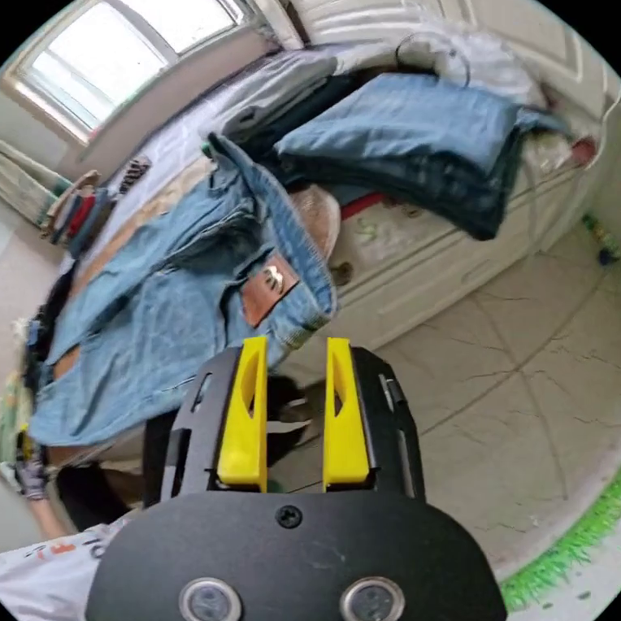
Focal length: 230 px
Q: Find the distance between point (378, 241) and the camera. Answer in centimetres. Roughly is fine. Just the number.
A: 41
Q: Say whether point (158, 188) sits closer to the lens than point (421, 158) does.
A: No
Q: What's the length of the vector from point (398, 278) to point (378, 241)? Answer in centimetres. Roughly is fine. Just the number.
A: 12
Q: Length of the straight line joining point (353, 292) and point (158, 188)? Answer in centimetres. Roughly is fine. Just the number.
A: 112
Q: between point (353, 292) and point (405, 383) which is further from camera
A: point (405, 383)
